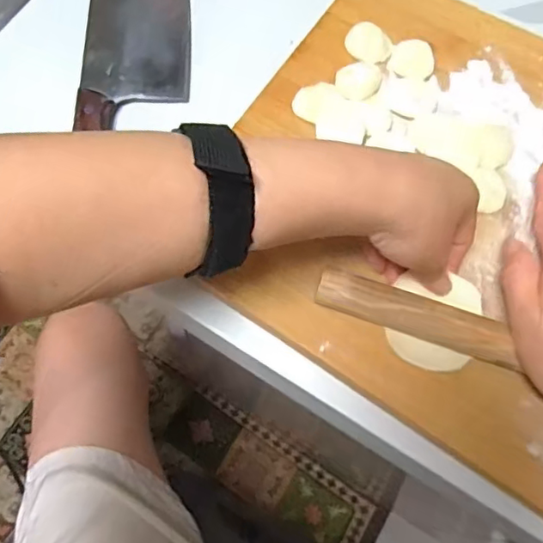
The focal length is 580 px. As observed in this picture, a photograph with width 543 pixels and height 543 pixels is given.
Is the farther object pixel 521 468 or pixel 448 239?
pixel 521 468

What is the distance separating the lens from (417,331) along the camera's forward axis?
1.182ft

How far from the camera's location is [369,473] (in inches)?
44.18

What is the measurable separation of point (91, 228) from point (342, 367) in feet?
0.692

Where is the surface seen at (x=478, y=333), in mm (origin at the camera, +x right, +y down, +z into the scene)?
(118, 34, 356)

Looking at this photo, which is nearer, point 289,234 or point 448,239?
point 289,234

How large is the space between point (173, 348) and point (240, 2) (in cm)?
76.4

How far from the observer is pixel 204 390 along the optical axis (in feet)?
3.770

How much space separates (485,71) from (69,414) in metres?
0.500

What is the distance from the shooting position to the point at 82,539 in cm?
52.7

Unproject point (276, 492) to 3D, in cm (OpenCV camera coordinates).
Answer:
(0.2, 39.2, 109.3)

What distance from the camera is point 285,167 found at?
249 millimetres

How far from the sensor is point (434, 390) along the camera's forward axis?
14.56 inches

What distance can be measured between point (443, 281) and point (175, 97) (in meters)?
0.245

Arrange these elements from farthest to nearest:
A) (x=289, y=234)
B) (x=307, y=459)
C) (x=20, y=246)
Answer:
(x=307, y=459) → (x=289, y=234) → (x=20, y=246)

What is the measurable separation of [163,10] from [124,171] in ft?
1.115

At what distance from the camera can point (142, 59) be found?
465mm

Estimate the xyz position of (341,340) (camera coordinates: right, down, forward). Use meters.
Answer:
(0.042, 0.042, 0.375)

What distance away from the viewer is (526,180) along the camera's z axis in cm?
41.8

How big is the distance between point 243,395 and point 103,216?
980 millimetres

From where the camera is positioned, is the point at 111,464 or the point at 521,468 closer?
the point at 521,468

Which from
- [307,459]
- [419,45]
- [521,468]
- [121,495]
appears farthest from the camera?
[307,459]

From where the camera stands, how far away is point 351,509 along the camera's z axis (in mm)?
1109
